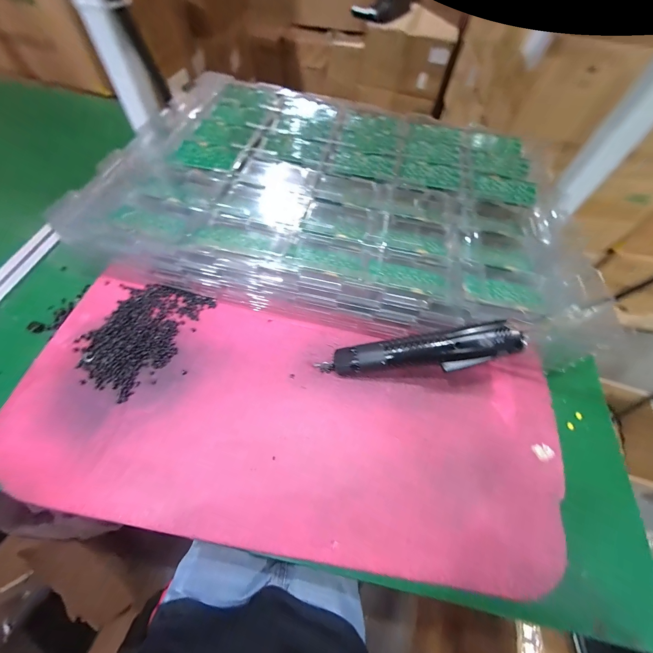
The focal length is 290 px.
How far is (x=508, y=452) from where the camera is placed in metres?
0.326

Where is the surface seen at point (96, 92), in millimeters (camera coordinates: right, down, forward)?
(-767, -781, 977)

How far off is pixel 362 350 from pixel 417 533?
0.187 m

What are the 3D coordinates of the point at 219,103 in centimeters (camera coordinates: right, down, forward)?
(-18.9, -39.3, 51.5)

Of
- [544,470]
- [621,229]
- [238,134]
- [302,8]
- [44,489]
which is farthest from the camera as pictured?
[302,8]

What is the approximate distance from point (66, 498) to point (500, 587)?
0.417 meters

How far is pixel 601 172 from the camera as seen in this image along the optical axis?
0.442 m

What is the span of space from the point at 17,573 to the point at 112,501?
0.781 m

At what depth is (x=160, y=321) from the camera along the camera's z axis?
38.5 cm

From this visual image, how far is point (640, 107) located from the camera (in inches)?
14.92

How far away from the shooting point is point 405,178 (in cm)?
45.8

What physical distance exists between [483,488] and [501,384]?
126 mm

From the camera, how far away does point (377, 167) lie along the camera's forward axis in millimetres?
469

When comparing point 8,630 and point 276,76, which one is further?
point 276,76

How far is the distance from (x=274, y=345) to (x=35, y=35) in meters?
1.135

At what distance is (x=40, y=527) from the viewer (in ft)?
2.147

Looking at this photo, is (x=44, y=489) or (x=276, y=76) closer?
(x=44, y=489)

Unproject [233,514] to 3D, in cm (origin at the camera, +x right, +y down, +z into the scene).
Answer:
(-9.0, 18.2, 28.4)

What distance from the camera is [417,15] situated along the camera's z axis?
5.919 feet

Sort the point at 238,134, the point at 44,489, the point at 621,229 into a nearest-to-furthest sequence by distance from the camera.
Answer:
the point at 44,489 < the point at 238,134 < the point at 621,229

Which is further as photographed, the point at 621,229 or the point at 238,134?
the point at 621,229

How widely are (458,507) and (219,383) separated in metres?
0.291

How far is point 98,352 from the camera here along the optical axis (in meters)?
0.352
